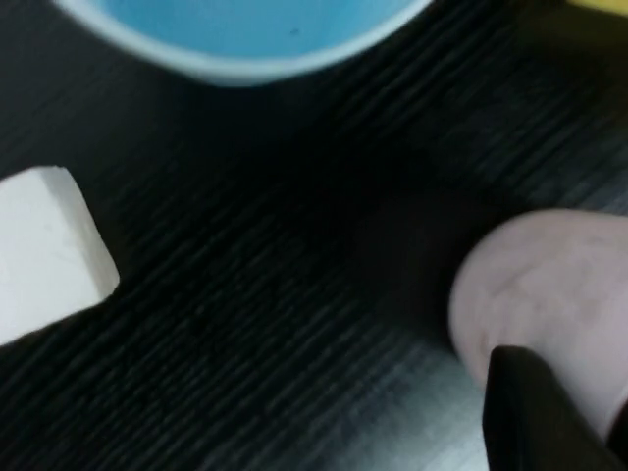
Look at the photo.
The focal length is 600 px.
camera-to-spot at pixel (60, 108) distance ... 19.1 cm.
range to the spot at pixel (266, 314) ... 20.3 cm.
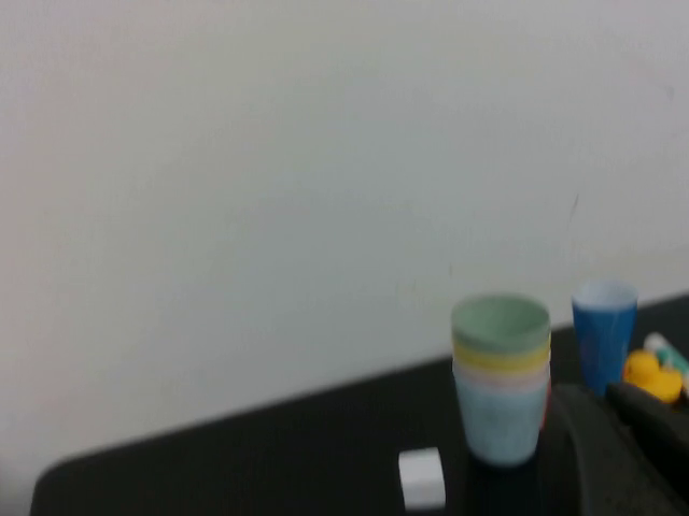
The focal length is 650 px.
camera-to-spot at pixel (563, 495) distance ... 10.3 cm.
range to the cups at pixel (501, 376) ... 51.1 cm.
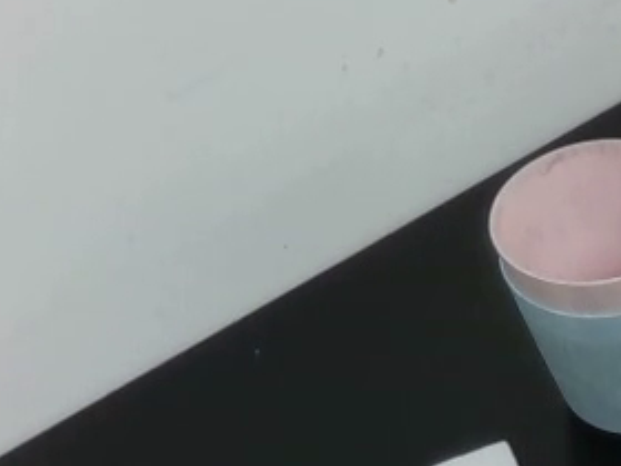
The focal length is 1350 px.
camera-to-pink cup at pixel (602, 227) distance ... 56.0 cm.
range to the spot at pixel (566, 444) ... 58.4 cm.
